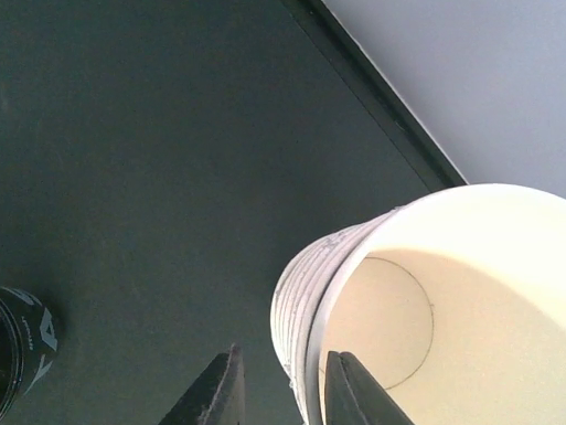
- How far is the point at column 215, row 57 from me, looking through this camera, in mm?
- I'd say 337 mm.
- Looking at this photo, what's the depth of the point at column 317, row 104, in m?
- Maybe 0.341 m.
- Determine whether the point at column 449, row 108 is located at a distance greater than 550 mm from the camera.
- No
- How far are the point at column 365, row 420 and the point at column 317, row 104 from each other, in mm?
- approx 301 mm
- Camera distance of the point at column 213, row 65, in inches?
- About 13.2 in.
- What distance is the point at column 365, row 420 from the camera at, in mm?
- Roughly 64 mm from the viewpoint.
